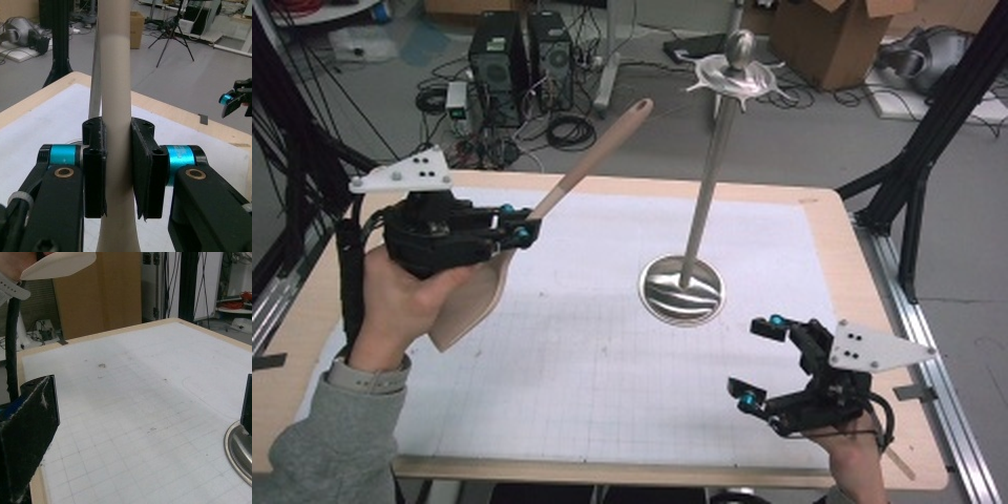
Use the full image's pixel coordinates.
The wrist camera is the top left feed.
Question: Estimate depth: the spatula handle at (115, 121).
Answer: 98mm.

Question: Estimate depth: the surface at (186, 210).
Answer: 67mm.

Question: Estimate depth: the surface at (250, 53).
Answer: 3359mm.

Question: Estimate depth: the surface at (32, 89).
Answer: 1775mm.

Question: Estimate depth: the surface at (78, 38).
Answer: 2888mm.

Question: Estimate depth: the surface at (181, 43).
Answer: 3286mm.

